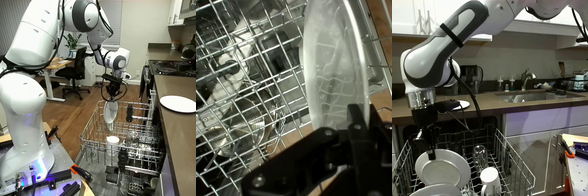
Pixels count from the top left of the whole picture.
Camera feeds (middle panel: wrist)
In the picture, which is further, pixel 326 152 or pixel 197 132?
pixel 197 132

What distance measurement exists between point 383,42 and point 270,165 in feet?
3.457

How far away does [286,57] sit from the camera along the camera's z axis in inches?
15.64

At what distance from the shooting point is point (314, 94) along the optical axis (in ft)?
0.860

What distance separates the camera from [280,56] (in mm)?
412

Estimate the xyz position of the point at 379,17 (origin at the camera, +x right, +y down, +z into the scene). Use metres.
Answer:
(0.411, -0.391, 0.969)

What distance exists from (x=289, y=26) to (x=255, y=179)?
0.362 metres

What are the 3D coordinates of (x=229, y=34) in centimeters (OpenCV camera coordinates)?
(-11.7, -11.7, 40.6)

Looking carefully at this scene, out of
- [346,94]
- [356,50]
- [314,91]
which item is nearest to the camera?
[356,50]

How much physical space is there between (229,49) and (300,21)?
5.88 inches

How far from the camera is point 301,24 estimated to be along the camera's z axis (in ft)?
1.329

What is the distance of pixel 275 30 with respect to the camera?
1.318 feet

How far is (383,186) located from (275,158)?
51 millimetres

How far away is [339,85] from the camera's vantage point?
0.678ft

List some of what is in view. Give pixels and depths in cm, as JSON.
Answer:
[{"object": "held plate", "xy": [337, 70], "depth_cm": 20.4}]

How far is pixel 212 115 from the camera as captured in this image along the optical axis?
1.504ft

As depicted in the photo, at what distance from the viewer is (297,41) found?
0.405m

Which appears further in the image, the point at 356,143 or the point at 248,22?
the point at 248,22
